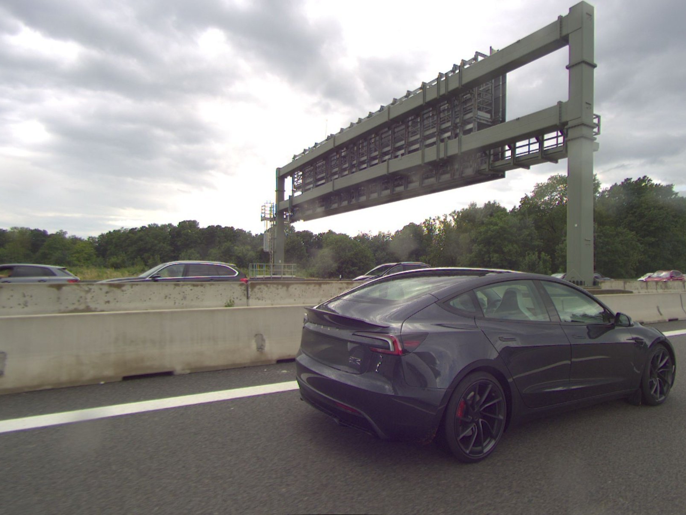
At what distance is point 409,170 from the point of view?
2308cm

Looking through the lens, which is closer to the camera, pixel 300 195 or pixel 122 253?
pixel 300 195

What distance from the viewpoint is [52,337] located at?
15.9 feet

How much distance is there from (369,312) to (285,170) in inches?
1347

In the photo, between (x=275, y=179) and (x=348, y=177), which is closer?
(x=348, y=177)

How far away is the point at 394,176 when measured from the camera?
26126 millimetres

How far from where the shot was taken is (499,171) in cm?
1899

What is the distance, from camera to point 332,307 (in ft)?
10.0

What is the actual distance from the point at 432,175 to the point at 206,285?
16.3 metres

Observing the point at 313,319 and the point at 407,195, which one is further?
the point at 407,195

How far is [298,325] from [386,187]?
78.6 ft

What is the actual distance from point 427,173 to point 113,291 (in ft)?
60.6

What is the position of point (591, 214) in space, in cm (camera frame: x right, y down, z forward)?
(810, -133, 1386)

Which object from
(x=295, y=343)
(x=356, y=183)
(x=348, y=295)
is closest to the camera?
(x=348, y=295)

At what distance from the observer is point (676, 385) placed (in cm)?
549

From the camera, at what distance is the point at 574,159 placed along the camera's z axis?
14256 millimetres

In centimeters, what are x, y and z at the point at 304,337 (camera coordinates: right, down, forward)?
(-33, 66, 363)

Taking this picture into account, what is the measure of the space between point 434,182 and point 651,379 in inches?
658

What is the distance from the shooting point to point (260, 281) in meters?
10.8

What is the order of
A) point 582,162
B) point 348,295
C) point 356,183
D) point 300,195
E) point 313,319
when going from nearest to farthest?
point 348,295 < point 313,319 < point 582,162 < point 356,183 < point 300,195

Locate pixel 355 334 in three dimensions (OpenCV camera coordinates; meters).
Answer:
(0.08, 0.49, 2.77)

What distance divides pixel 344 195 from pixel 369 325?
26870 millimetres

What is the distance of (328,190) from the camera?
29113mm
